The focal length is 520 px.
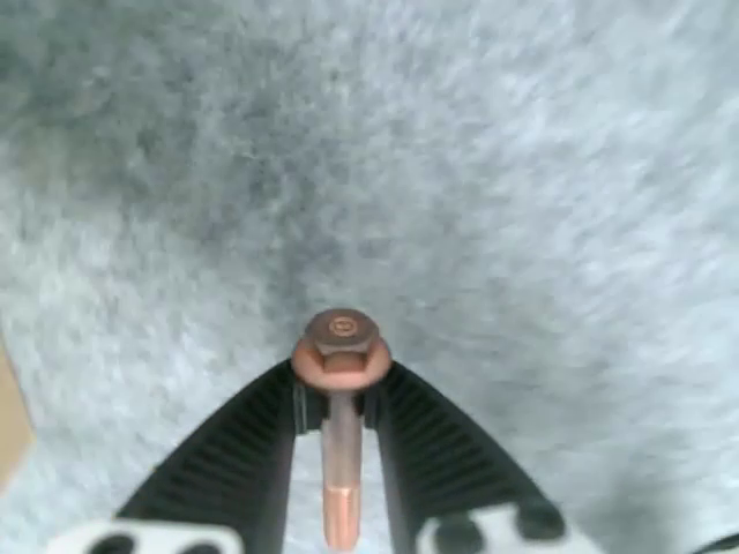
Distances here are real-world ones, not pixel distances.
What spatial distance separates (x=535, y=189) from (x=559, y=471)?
0.441ft

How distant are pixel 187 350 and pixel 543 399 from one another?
0.392 feet

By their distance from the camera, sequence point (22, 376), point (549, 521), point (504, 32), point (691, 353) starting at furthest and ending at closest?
point (691, 353), point (22, 376), point (504, 32), point (549, 521)

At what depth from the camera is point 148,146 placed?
10.8cm

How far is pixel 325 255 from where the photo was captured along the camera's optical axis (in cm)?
13.2

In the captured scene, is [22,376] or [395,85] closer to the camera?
[395,85]

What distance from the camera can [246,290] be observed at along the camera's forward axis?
0.134m

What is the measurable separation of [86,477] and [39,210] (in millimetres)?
98

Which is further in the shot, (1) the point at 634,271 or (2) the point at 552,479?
(2) the point at 552,479

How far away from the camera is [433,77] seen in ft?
0.357

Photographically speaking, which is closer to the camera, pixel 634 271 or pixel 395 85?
pixel 395 85

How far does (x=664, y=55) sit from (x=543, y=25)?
0.030m

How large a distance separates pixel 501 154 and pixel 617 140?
0.028 metres

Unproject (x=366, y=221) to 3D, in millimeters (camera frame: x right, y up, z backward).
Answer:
(2, 12, -128)

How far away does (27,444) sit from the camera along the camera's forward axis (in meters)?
0.155

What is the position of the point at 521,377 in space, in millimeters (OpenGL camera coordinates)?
(54, -35, -174)

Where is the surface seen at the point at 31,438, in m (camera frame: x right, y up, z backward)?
(-0.095, -0.049, -0.154)

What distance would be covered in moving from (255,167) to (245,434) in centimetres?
5.6

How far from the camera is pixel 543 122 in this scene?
0.391ft

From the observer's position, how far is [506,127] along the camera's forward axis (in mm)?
118

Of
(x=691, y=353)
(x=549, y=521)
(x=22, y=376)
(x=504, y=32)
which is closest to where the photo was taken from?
(x=549, y=521)

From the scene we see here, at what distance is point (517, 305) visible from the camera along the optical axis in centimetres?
15.3

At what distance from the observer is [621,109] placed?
0.120m
